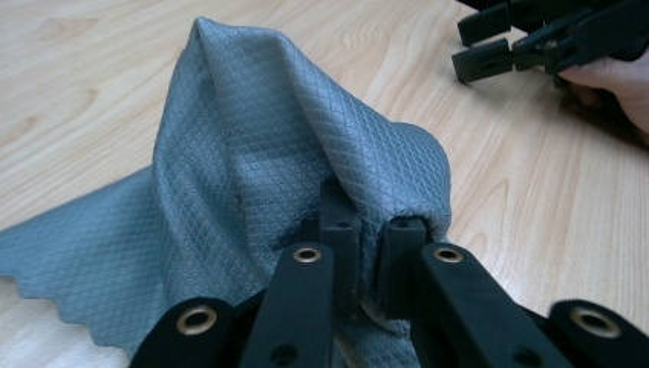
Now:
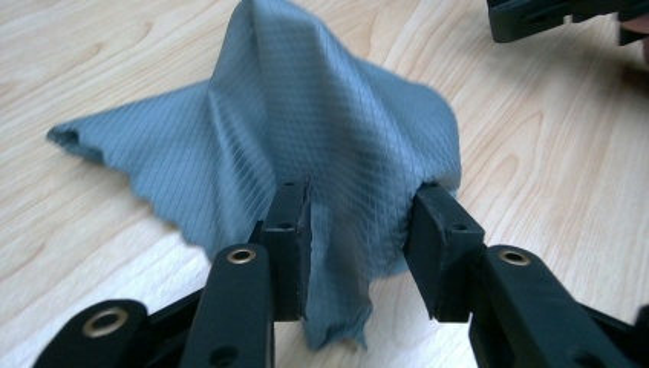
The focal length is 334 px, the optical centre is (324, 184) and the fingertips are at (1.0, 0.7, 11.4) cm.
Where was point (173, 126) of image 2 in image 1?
[111, 228]
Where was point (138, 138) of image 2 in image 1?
[66, 252]
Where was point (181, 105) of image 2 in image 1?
[120, 200]
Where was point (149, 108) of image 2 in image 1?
[82, 209]
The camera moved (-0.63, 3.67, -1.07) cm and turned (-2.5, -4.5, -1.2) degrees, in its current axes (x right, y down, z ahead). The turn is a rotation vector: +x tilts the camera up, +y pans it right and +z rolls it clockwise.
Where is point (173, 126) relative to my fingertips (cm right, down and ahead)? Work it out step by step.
Same point in image 1: (111, 228)
Lens distortion: small
Corrected for the turn = (111, 228) rotated by (2.5, 4.5, 1.2) degrees = (146, 208)
Parallax in y = 208 - 126 = 82 px
Pixels from centre = 208 - 184 = 24 px
Depth = (focal length · move down - pixels from centre · move ahead) / parallax = (334 · 3.67 - 24 · (-1.07)) / 82 = (1225.78 - (-25.68)) / 82 = 1251.46 / 82 = 15.3 cm
Right of the camera = (x - centre x) · depth / focal length = (173 - 324) · 15.3 / 334 = -6.9 cm
Down from the camera = (y - centre y) · depth / focal length = (126 - 184) · 15.3 / 334 = -2.7 cm
From the fingertips = (right, down, depth) - fingertips = (-6.9, -2.7, 15.3) - (1.0, 0.7, 11.4) = (-7.9, -3.4, 3.9) cm
Between the fingers? no
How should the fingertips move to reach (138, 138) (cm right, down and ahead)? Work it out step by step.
Same point in image 1: (66, 252)
Lens distortion: small
Corrected for the turn = (66, 252) rotated by (2.5, 4.5, 1.2) degrees = (106, 229)
Parallax in y = 229 - 138 = 91 px
Pixels from centre = 229 - 184 = 45 px
Depth = (focal length · move down - pixels from centre · move ahead) / parallax = (334 · 3.67 - 45 · (-1.07)) / 91 = (1225.78 - (-48.15)) / 91 = 1273.93 / 91 = 14.0 cm
Right of the camera = (x - centre x) · depth / focal length = (138 - 324) · 14.0 / 334 = -7.8 cm
Down from the camera = (y - centre y) · depth / focal length = (138 - 184) · 14.0 / 334 = -1.9 cm
From the fingertips = (right, down, depth) - fingertips = (-7.8, -1.9, 14.0) - (1.0, 0.7, 11.4) = (-8.8, -2.6, 2.6) cm
Between the fingers? no
